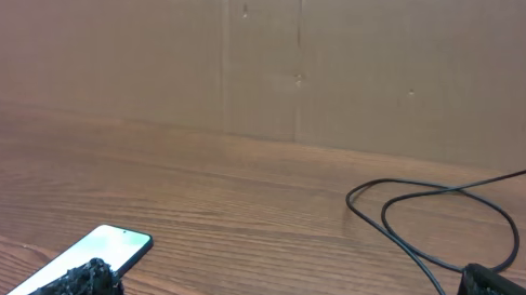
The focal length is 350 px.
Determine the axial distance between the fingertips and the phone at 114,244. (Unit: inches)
9.0 in
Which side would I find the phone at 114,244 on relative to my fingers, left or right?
left
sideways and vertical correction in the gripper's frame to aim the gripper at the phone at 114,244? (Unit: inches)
7.6 in to the left and 7.0 in down
